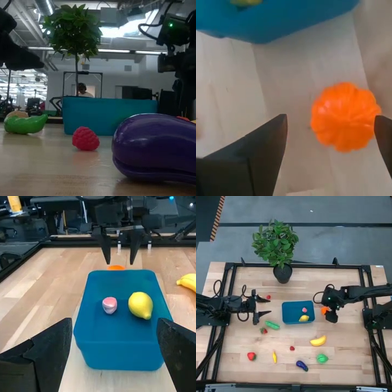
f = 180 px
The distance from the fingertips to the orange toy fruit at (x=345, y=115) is 1.8 cm.
